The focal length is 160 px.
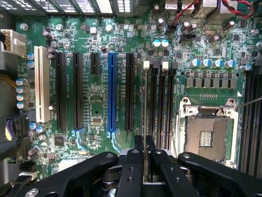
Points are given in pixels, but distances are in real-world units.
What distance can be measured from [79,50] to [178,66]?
0.118m

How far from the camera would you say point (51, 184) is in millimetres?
77

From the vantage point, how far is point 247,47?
189mm

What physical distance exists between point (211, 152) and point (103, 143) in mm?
133

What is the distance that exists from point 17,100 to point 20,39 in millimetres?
71

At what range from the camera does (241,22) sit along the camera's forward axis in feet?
0.608

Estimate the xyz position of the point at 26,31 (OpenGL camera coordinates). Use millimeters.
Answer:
(-123, 81, -188)

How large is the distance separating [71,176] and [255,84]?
21.6cm

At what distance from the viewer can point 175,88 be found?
19.4 cm

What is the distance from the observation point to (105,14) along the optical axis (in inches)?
7.22

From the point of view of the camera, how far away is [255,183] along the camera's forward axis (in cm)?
7.7

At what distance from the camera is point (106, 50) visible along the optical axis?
0.625ft

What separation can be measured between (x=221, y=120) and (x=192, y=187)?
14.8 centimetres

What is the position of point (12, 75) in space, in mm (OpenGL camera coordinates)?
(-139, 29, -186)

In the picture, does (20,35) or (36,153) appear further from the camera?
(36,153)

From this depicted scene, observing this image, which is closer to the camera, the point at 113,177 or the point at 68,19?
the point at 113,177

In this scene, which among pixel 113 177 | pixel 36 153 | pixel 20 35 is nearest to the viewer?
pixel 113 177

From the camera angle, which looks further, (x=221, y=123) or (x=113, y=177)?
(x=221, y=123)

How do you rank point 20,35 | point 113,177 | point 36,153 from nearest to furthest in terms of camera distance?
point 113,177 < point 20,35 < point 36,153

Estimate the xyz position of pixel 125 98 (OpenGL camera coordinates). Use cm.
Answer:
(-0.6, 0.2, -19.2)

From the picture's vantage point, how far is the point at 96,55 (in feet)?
0.594

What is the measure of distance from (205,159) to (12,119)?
0.630 ft

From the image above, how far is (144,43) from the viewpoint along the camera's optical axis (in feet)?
0.621
